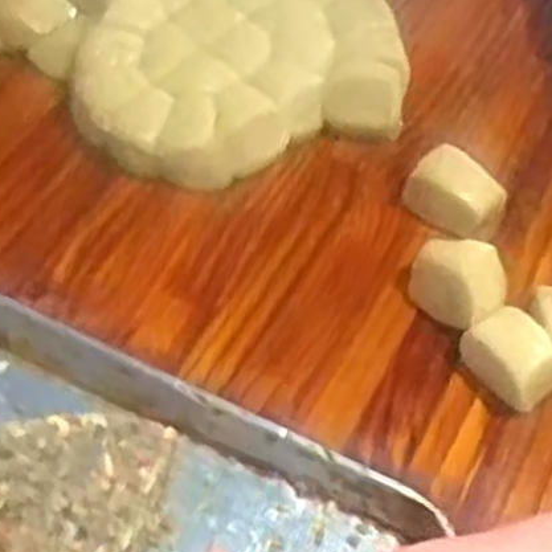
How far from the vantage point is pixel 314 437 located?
2.157 ft

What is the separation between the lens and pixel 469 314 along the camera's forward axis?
69.7 cm

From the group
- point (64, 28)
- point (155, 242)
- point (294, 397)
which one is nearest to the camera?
point (294, 397)

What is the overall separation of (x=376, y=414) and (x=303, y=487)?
2.66 inches

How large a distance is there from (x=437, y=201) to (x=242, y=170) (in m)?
0.152

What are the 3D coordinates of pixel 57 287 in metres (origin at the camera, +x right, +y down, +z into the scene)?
(-0.156, 0.008, 0.733)

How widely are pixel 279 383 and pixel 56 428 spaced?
14.8 centimetres

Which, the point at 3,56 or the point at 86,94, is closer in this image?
the point at 86,94

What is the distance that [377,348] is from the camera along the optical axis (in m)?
0.699

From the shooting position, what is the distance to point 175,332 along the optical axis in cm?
70.4

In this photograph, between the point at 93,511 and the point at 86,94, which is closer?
the point at 93,511

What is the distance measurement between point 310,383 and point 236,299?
8.6 cm

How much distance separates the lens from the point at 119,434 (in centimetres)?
63.9

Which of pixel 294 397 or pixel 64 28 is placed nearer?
pixel 294 397

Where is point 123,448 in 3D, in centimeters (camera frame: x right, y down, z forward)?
(-9.3, 10.6, 63.4)

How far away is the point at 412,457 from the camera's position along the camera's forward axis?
2.147ft

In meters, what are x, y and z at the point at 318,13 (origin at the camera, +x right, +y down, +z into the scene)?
(0.036, -0.221, 0.843)

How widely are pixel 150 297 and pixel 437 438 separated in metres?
0.224

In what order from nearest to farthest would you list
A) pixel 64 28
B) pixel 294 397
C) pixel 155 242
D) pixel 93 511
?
pixel 93 511, pixel 294 397, pixel 155 242, pixel 64 28

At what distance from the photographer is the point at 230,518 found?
66.0 cm

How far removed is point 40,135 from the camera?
826 mm

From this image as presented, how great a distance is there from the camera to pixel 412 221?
78.9cm

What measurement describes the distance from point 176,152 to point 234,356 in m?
0.167
